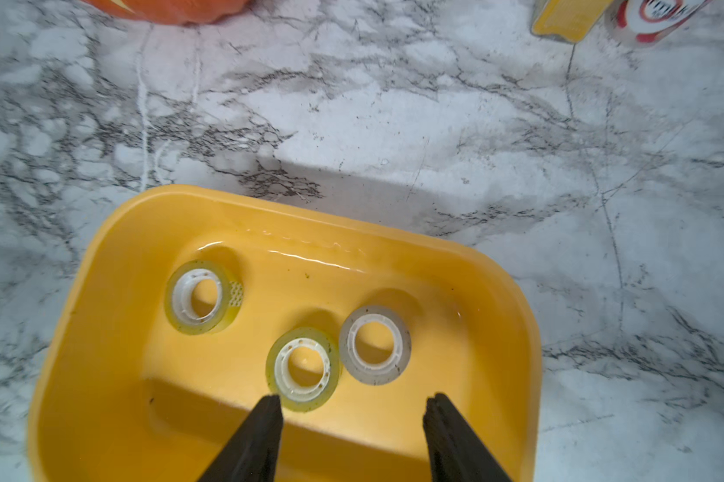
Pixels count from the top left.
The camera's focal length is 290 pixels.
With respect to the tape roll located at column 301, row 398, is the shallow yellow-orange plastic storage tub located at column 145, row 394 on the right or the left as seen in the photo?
left
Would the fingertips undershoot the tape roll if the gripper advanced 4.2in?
No
